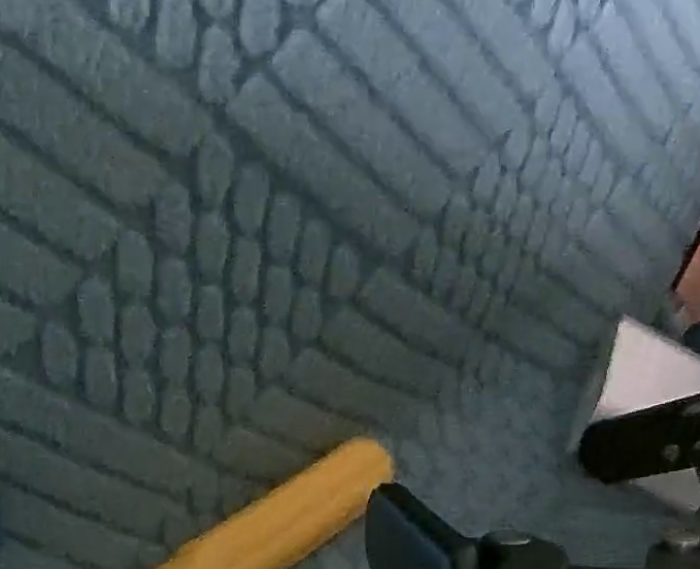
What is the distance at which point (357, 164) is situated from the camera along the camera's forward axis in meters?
0.16

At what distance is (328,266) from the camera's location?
0.18 meters

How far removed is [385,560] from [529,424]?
128 millimetres

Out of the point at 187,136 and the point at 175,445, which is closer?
the point at 187,136

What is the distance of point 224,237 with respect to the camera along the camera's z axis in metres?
0.15

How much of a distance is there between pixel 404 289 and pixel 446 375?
48 millimetres

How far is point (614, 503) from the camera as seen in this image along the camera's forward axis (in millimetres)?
236

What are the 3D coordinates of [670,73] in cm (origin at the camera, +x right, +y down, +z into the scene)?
(9.9, -6.2, 21.5)

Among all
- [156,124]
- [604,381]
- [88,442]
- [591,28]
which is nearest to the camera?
[156,124]

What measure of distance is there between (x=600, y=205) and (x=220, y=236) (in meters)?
0.13

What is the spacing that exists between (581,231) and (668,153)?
0.04m

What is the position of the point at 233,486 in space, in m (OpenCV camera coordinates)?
(-0.029, 0.052, 0.193)

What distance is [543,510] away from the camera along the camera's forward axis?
22.7 cm

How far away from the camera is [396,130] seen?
0.17 metres

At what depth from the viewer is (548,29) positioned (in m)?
0.18

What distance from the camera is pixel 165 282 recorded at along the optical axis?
0.15 metres

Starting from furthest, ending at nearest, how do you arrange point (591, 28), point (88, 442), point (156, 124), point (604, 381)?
point (604, 381)
point (591, 28)
point (88, 442)
point (156, 124)

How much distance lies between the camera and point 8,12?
0.344 feet

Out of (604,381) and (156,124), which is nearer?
(156,124)

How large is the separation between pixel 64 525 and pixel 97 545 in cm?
1.2

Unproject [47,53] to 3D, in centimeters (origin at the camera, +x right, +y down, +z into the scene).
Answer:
(-4.6, -3.7, 11.2)

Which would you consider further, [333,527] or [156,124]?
[333,527]

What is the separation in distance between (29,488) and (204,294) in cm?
5.6
